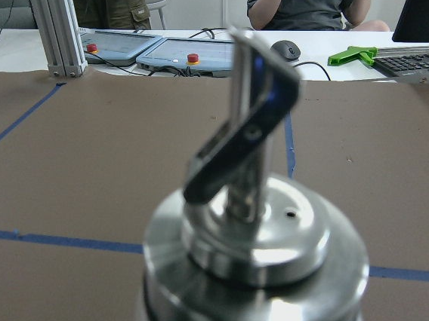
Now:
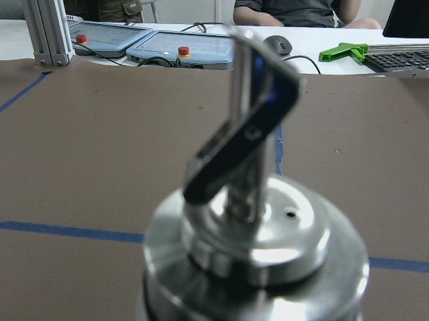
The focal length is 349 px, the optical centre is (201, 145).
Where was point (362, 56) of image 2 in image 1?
[372, 59]
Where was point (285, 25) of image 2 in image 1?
[293, 28]
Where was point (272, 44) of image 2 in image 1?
[279, 48]
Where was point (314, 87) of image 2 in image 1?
[324, 94]
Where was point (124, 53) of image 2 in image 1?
[134, 61]
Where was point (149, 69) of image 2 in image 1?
[160, 79]
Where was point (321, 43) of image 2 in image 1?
[330, 47]
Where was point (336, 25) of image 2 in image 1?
[344, 28]
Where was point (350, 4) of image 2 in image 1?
[360, 7]
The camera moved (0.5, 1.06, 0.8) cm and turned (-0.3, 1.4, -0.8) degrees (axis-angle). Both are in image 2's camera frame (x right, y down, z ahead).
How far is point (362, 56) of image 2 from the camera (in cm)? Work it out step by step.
Same point in image 1: (372, 59)
Lens distortion: small
Without the rotation = (372, 59) rotated by (0.3, -1.4, 0.8) degrees = (363, 60)
Parallax in y = 60 - 56 = 4 px, too small to triangulate
Depth: about 93.0 cm
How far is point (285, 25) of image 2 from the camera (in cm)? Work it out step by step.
Same point in image 1: (293, 28)
Lens distortion: small
Without the rotation = (293, 28) rotated by (0.3, -1.4, 0.8) degrees = (286, 28)
Parallax in y = 28 - 25 = 3 px, too small to triangulate
Depth: about 155.3 cm
